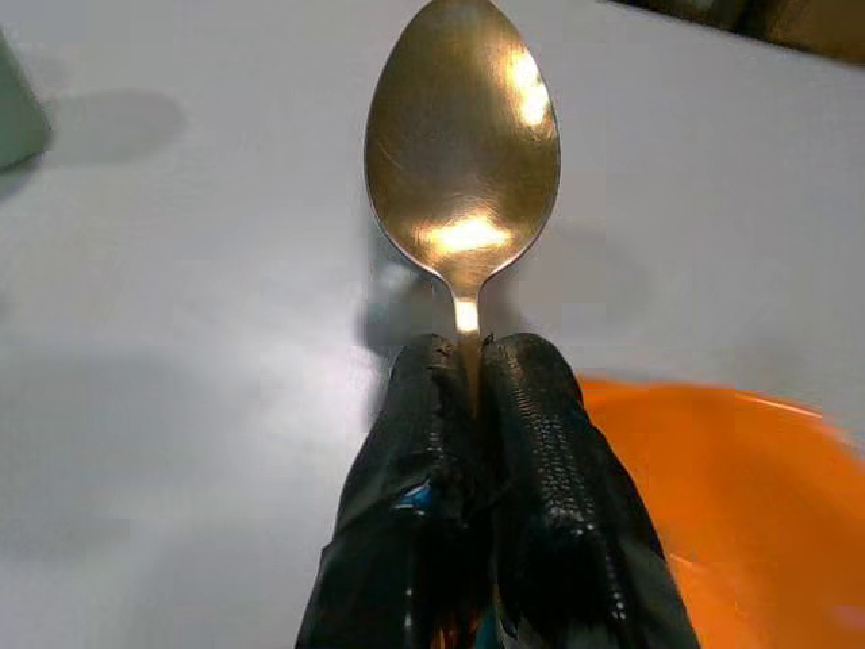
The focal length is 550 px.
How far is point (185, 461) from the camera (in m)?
0.239
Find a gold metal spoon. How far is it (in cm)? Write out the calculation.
Position in the image: (464, 150)
Endpoints: (371, 204), (553, 204)
Span in the image = 553 - 371 = 182 px
True span ≈ 4.1 cm
Distance = focal length × true span / span in the image = 550 × 4.1 / 182 = 12.4 cm
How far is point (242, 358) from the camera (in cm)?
27.1
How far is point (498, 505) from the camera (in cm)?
6.5
